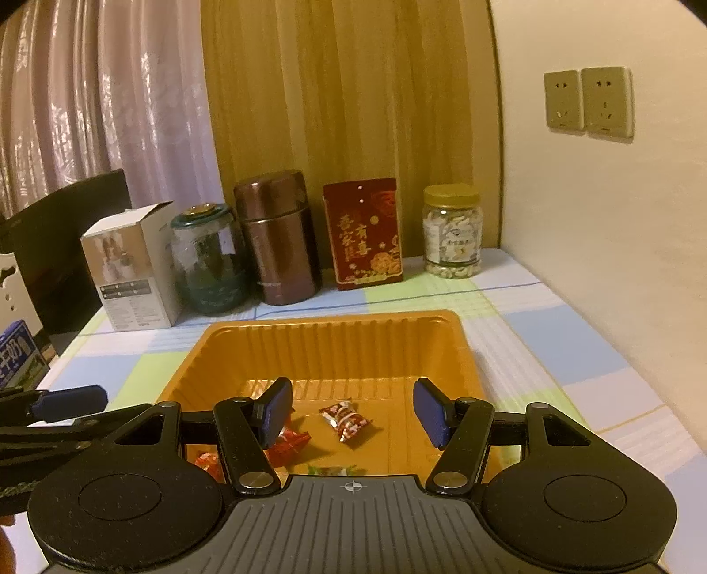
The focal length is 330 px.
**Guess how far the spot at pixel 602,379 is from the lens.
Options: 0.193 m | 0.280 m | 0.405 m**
0.280 m

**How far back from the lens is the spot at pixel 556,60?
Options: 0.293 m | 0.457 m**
0.293 m

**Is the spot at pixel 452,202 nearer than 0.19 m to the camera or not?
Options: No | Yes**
No

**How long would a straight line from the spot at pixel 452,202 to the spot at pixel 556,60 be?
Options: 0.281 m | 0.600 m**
0.281 m

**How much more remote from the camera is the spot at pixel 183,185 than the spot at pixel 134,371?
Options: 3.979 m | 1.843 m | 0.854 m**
0.854 m

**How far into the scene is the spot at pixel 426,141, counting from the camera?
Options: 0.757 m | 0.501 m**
0.501 m

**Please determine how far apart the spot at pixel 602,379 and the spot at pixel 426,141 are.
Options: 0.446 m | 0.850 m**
0.446 m

